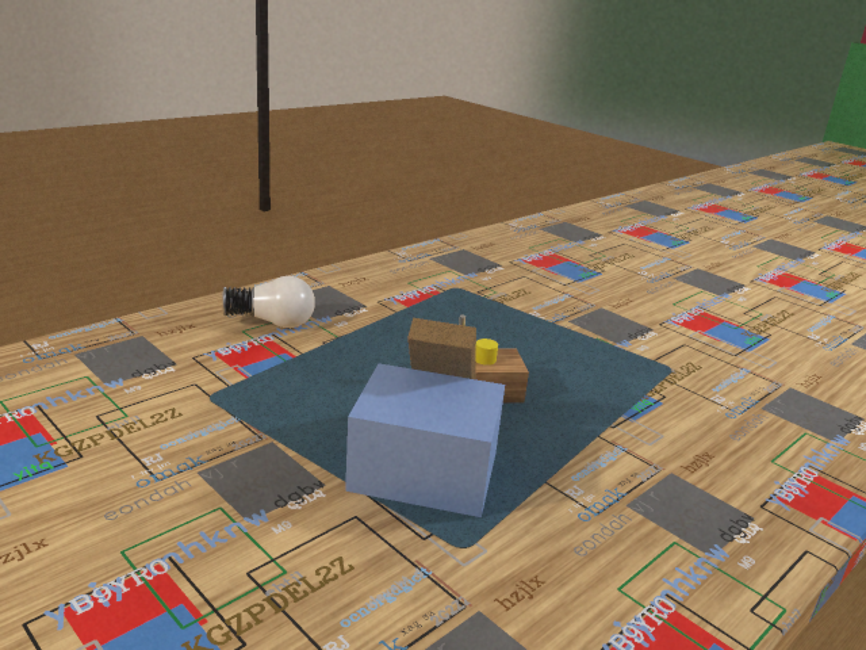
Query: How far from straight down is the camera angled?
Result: 64°.
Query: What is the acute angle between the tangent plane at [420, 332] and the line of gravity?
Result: 57°.
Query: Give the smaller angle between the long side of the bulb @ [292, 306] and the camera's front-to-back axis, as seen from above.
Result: 79°.
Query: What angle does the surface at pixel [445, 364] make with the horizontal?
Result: 58°.
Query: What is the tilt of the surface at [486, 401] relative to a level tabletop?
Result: 0°.
